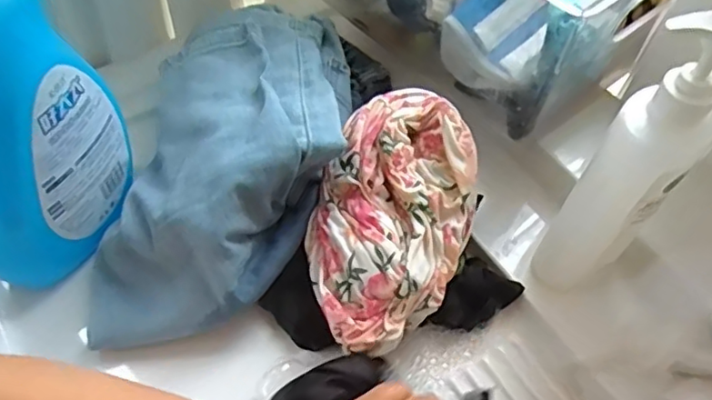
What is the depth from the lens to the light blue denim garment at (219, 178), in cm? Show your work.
Edges: (273, 7), (152, 346)
Real size across the line of sight ~ 30.1 cm
Apparent size = sqrt((273 - 152)**2 + (346 - 7)**2) = 360 px
Focal length ~ 600 px
Distance from the camera = focal length * real size / apparent size = 600 * 30.1 / 360 = 50.2 cm
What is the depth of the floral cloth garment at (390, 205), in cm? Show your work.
Edges: (430, 91), (349, 352)
Real size across the line of sight ~ 20.8 cm
Apparent size = sqrt((430 - 349)**2 + (352 - 91)**2) = 273 px
Distance from the camera = focal length * real size / apparent size = 600 * 20.8 / 273 = 45.7 cm
